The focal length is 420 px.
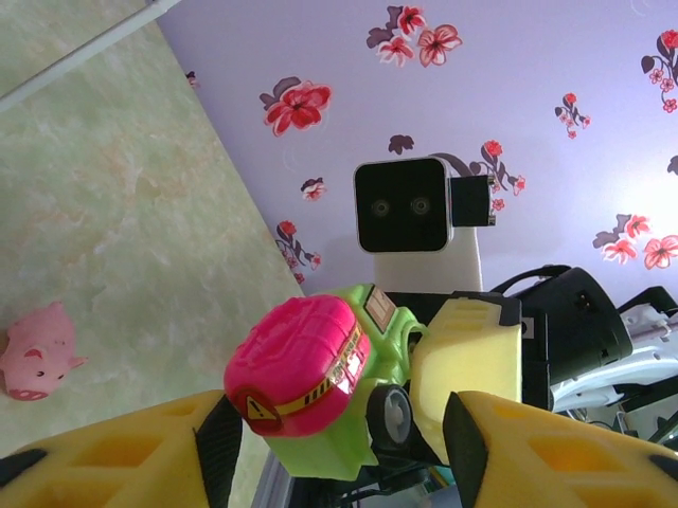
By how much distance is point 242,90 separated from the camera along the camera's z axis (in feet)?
2.24

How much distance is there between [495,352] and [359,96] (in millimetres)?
632

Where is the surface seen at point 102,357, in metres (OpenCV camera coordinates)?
(-0.158, 0.069, 0.275)

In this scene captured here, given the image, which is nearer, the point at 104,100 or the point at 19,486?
the point at 19,486

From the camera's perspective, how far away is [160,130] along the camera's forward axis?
1.624 feet

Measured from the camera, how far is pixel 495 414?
0.08 m

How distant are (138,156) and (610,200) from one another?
714mm

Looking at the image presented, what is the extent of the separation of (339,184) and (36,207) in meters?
0.49

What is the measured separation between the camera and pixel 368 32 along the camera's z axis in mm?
650

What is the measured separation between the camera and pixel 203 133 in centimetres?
62.2

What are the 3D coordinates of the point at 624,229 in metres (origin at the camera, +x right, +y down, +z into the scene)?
(0.486, -0.042, 0.702)

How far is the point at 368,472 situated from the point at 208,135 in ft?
1.67

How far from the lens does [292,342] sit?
0.08 m

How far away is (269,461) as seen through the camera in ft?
1.33

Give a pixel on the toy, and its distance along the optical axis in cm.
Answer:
[318,376], 7.6 cm

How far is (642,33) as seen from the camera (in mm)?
628

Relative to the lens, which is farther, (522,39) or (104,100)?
(522,39)
